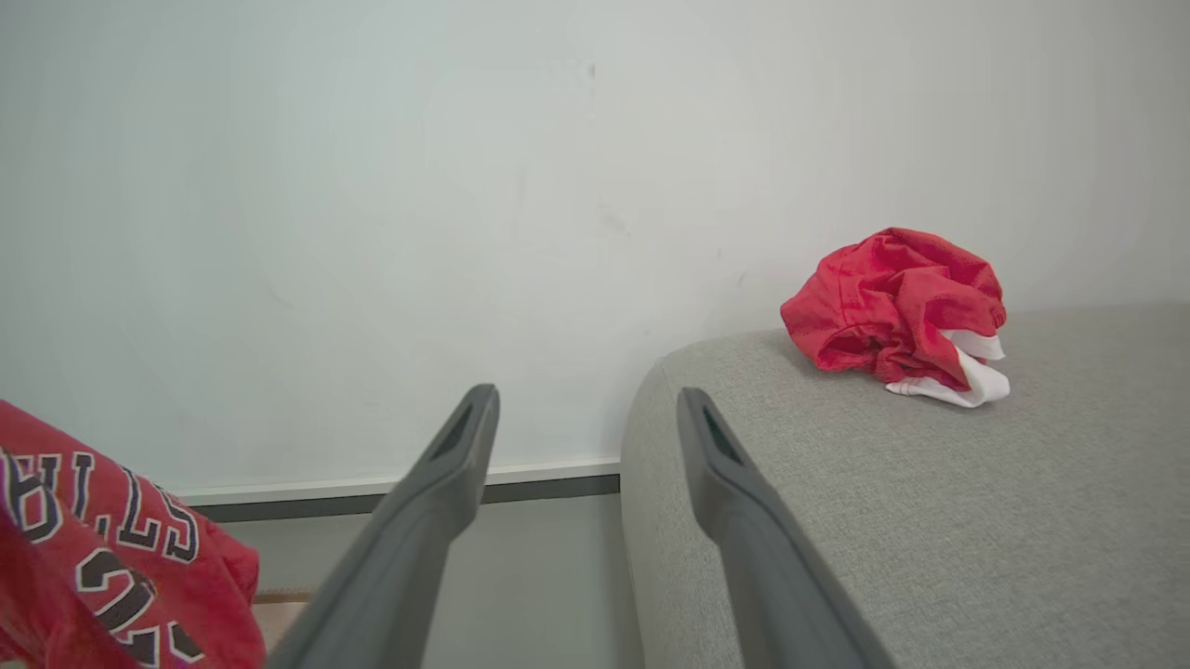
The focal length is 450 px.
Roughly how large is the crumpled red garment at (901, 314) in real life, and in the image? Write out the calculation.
True size ~ 13.1 cm
Opposite edges: (886, 390), (919, 231)
Apparent size = sqrt((919 - 886)**2 + (390 - 231)**2) = 162 px
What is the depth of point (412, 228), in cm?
53.1
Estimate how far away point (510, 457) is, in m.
0.707
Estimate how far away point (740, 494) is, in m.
0.077
